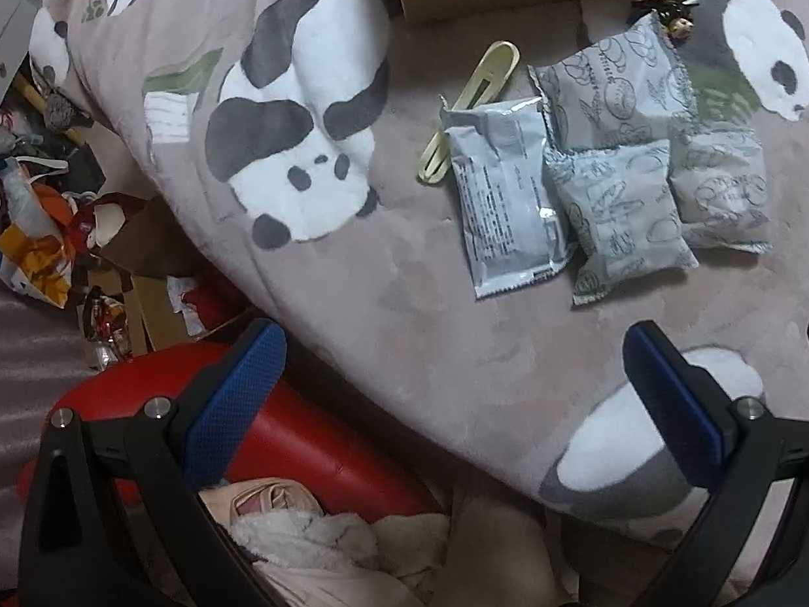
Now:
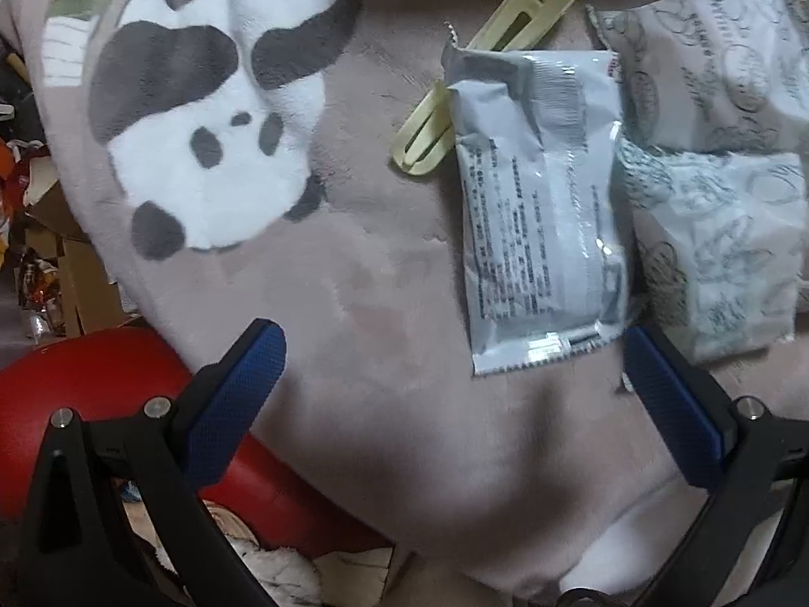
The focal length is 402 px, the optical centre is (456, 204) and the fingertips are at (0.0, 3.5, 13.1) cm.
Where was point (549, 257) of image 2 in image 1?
[510, 220]
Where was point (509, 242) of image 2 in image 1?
[485, 213]
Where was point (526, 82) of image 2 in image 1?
[485, 124]
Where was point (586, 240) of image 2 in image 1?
[532, 208]
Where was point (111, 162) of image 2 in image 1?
[233, 191]
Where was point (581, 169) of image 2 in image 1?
[523, 168]
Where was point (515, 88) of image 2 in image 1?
[479, 128]
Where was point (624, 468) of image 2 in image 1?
[588, 368]
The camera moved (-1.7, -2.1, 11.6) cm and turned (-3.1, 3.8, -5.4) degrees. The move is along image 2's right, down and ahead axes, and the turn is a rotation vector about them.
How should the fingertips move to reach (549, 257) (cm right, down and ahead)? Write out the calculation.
Match in image 1: (510, 220)
Lens distortion: small
With the camera's turn undone = (510, 220) rotated by (3.1, -3.8, 5.4) degrees = (482, 202)
Parallax in x = 482 - 549 = -67 px
Pixels from centre = 482 - 456 = 26 px
Depth = (focal length * move right - pixels from centre * move ahead) / parallax = (402 * (-1.7) - 26 * 11.6) / (-67) = (-683.4 - 301.6) / (-67) = -985 / (-67) = 14.7 cm
Right of the camera = (x - centre x) * depth / focal length = (549 - 456) * 14.7 / 402 = 3.4 cm
Down from the camera = (y - centre y) * depth / focal length = (257 - 204) * 14.7 / 402 = 1.9 cm
From the fingertips = (right, down, depth) - fingertips = (3.4, 1.9, 14.7) - (0.0, 3.5, 13.1) = (3.4, -1.6, 1.6) cm
Between the fingers? no
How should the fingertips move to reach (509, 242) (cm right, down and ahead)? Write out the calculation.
Match in image 1: (485, 213)
Lens distortion: small
With the camera's turn undone = (485, 213) rotated by (3.1, -3.8, 5.4) degrees = (458, 193)
Parallax in x = 458 - 509 = -51 px
Pixels from centre = 458 - 456 = 2 px
Depth = (focal length * move right - pixels from centre * move ahead) / parallax = (402 * (-1.7) - 2 * 11.6) / (-51) = (-683.4 - 23.2) / (-51) = -706.6 / (-51) = 13.9 cm
Right of the camera = (x - centre x) * depth / focal length = (509 - 456) * 13.9 / 402 = 1.8 cm
Down from the camera = (y - centre y) * depth / focal length = (242 - 204) * 13.9 / 402 = 1.3 cm
From the fingertips = (right, down, depth) - fingertips = (1.8, 1.3, 13.9) - (0.0, 3.5, 13.1) = (1.8, -2.2, 0.8) cm
Between the fingers? no
